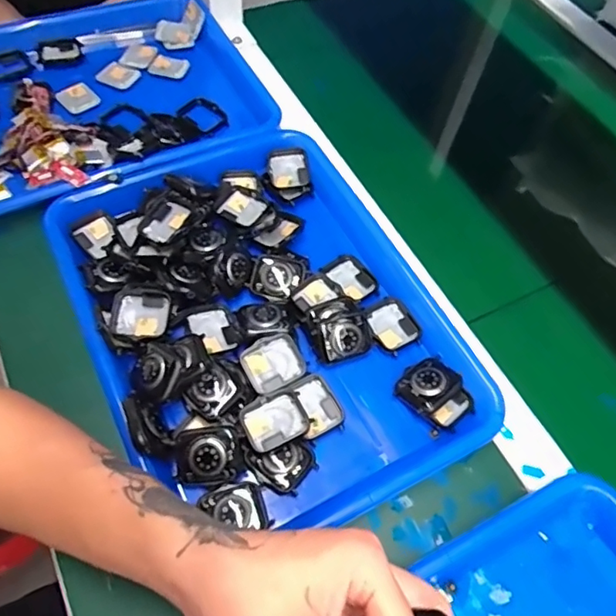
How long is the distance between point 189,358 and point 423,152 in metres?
0.79

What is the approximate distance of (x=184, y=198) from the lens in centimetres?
43.8

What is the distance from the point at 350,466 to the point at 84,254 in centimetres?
26.8

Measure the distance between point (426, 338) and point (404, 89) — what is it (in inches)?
25.02

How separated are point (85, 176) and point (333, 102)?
22.03 inches

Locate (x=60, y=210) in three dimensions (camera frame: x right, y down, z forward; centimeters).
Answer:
(-20.4, -8.1, 44.0)

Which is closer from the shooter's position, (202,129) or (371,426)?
(371,426)

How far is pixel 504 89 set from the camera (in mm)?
862

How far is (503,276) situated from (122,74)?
2.415 feet

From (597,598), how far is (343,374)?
0.22 m

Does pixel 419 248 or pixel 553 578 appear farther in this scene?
pixel 419 248

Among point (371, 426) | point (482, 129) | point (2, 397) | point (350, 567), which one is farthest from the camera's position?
point (482, 129)

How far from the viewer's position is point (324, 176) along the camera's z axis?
0.50 meters

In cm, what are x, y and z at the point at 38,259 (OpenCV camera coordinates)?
(-23.5, -4.2, 46.3)

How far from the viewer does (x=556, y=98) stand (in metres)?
0.76

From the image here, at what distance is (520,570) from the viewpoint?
343 millimetres

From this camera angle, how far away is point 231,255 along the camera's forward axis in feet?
1.38

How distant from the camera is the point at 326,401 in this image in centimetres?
38.8

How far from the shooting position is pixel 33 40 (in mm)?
573

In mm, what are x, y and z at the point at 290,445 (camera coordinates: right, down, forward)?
(-12, 93, 363)

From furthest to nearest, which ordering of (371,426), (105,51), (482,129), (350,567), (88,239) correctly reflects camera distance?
(482,129) > (105,51) > (88,239) > (371,426) > (350,567)

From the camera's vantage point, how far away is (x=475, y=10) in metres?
0.80

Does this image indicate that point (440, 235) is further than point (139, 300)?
Yes
